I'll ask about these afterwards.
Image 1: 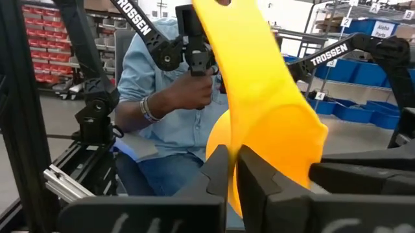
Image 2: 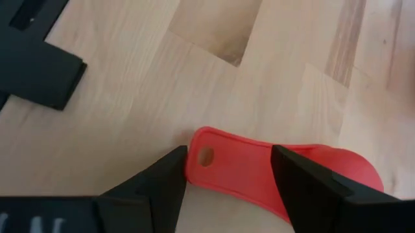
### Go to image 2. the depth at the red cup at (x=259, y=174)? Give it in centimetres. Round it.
12

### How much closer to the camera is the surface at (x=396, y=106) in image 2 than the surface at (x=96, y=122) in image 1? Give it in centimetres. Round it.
30

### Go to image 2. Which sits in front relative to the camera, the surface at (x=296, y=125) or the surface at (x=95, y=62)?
surface at (x=95, y=62)

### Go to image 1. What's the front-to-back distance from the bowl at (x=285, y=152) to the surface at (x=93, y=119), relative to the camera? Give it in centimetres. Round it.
34

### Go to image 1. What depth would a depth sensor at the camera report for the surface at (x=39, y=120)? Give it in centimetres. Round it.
26

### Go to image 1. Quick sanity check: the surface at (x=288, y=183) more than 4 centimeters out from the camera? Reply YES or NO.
YES.

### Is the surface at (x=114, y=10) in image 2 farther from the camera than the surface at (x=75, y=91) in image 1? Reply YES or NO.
NO.

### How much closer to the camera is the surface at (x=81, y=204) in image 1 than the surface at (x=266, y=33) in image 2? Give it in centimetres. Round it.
10

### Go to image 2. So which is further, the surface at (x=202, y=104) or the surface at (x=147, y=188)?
surface at (x=202, y=104)

